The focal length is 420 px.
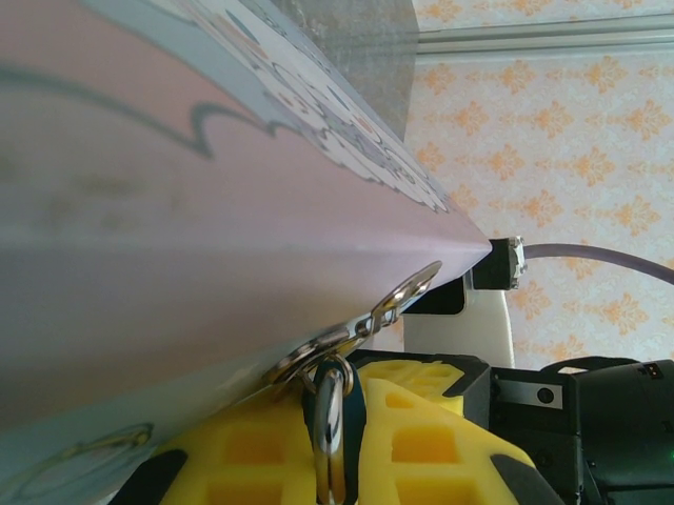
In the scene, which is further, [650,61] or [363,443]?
[650,61]

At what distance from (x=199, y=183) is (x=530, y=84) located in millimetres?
742

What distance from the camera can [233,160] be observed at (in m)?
0.061

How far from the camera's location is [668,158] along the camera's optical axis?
58.7 centimetres

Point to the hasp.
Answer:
(362,322)

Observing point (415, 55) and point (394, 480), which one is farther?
point (415, 55)

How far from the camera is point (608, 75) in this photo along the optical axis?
2.044 feet

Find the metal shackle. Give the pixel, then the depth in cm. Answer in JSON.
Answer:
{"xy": [329, 437], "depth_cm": 6.6}

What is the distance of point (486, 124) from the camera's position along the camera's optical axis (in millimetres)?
681

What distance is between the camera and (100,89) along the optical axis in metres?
0.049

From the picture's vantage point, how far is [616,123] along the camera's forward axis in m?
0.614

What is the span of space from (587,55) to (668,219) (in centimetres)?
27.7

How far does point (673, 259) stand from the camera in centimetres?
57.5

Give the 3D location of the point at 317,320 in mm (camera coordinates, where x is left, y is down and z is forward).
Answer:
(3, 13, 79)

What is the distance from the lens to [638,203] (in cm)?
59.5

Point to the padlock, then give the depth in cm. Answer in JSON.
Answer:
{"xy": [352, 398], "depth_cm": 7.5}

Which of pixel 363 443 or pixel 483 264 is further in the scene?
pixel 483 264

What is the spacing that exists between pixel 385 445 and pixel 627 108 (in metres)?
0.736

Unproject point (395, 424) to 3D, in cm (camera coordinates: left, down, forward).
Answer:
(-1.1, 3.0, 7.2)

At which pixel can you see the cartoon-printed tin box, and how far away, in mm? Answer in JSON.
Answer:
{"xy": [158, 210], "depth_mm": 49}
